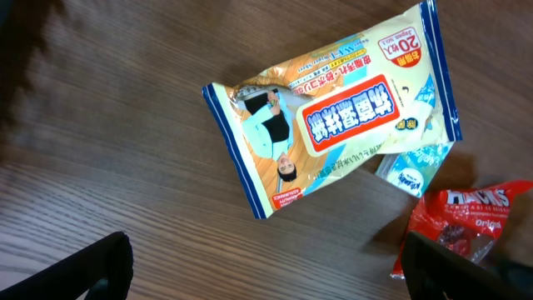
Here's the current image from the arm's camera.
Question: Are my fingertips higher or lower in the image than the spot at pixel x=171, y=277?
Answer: higher

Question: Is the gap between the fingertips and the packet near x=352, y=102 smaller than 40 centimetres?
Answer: yep

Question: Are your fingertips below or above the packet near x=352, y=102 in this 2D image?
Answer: below

